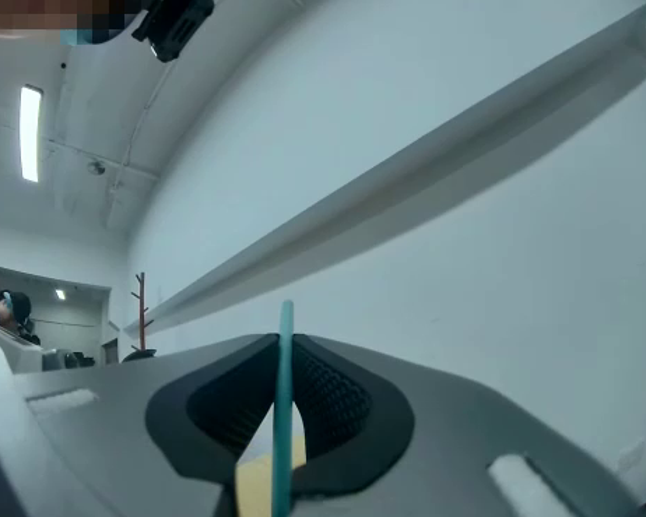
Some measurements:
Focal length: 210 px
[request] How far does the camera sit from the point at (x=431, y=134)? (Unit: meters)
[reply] 0.468 m.
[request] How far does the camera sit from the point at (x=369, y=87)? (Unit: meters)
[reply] 0.557 m.
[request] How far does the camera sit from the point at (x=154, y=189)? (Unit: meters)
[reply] 2.145 m.
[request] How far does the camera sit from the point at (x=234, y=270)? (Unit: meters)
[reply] 1.003 m.
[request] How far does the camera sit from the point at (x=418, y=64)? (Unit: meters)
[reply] 0.468 m.
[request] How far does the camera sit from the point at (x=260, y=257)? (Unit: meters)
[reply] 0.922 m.
